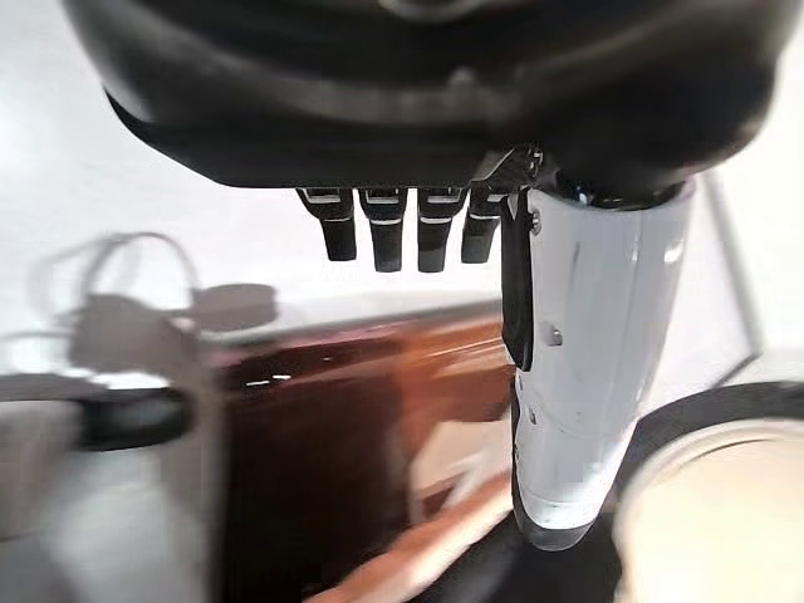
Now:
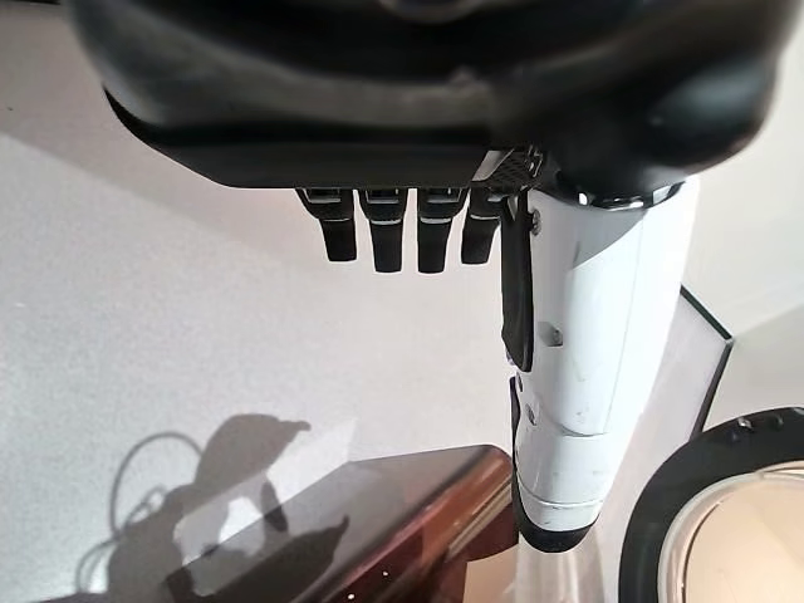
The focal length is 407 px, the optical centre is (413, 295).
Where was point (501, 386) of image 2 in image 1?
hidden
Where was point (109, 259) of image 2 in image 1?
out of view
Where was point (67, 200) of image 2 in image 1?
out of view
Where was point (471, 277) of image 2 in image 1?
hidden
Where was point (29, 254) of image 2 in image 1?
out of view
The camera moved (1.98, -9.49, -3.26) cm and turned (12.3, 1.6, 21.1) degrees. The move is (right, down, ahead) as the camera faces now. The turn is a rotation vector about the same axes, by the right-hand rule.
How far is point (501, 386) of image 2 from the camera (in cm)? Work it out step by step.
Match in image 1: hidden, so can't triangulate
Estimated depth ≈ 87.8 cm
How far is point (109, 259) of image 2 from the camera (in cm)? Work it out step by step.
Match in image 1: out of view, so can't triangulate
Estimated depth ≈ 62.3 cm
